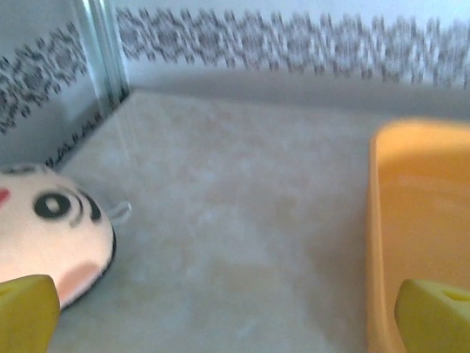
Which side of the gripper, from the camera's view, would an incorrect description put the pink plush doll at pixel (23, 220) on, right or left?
right

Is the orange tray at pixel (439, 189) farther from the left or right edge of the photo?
left

